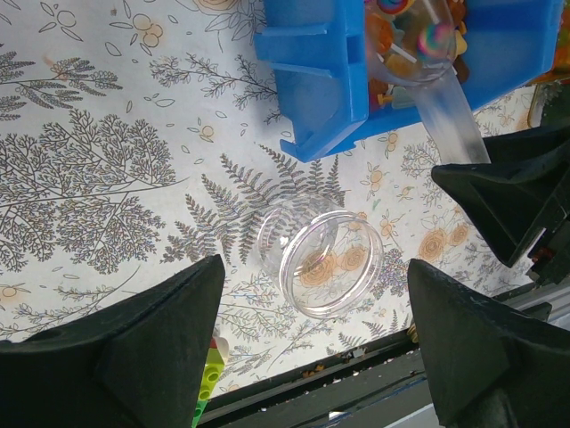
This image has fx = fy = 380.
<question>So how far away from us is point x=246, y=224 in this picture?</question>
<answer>30.3 cm</answer>
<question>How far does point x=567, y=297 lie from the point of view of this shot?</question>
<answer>63.0 cm</answer>
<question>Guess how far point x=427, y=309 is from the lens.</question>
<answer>11.8 cm</answer>
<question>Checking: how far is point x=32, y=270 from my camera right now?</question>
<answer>25.1 cm</answer>
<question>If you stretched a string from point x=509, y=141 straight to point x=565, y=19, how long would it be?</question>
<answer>24.4 cm</answer>
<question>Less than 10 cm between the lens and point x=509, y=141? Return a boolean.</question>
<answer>false</answer>
